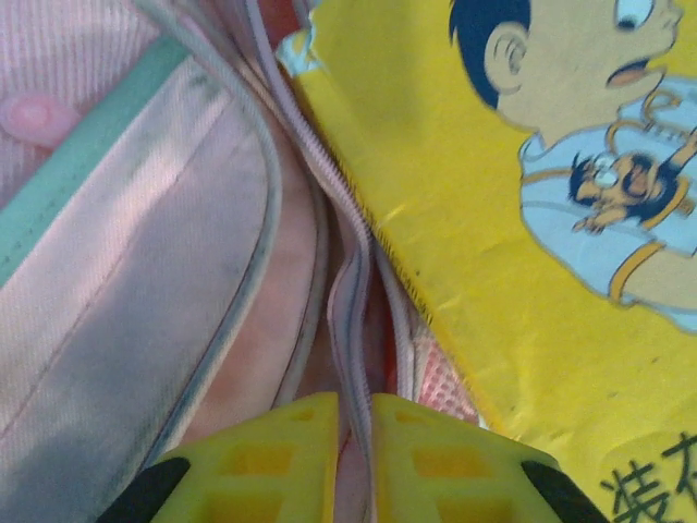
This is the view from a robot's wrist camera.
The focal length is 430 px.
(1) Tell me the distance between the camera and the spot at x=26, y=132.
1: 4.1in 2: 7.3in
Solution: 1
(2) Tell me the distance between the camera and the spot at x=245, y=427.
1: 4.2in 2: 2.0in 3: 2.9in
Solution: 3
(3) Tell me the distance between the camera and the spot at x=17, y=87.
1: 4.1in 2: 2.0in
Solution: 1
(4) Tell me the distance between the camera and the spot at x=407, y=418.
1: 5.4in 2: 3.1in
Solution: 2
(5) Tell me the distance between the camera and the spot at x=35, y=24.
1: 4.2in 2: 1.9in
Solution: 1
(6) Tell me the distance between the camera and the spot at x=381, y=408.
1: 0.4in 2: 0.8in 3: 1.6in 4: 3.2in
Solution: 4
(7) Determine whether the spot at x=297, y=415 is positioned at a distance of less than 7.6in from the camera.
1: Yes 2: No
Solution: 1
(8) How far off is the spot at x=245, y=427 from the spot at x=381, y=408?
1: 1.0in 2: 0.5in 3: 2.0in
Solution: 1
